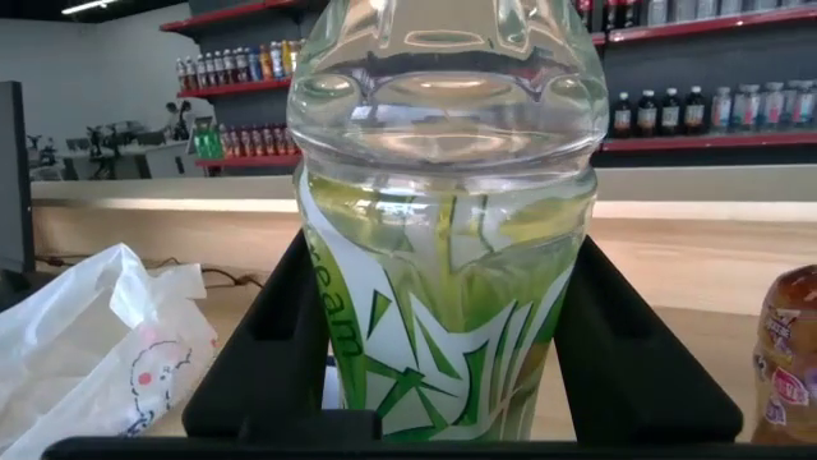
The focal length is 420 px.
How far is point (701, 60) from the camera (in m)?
1.558
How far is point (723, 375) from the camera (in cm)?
37.2
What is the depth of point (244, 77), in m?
2.101
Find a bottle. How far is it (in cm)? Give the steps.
Location: (670, 104)
Endpoints: (670, 88), (670, 134)
Size in the image = 134 - 88 = 46 px
Real size ≈ 17.3 cm
Depth = focal length * real size / size in the image = 420 * 17.3 / 46 = 158.0 cm
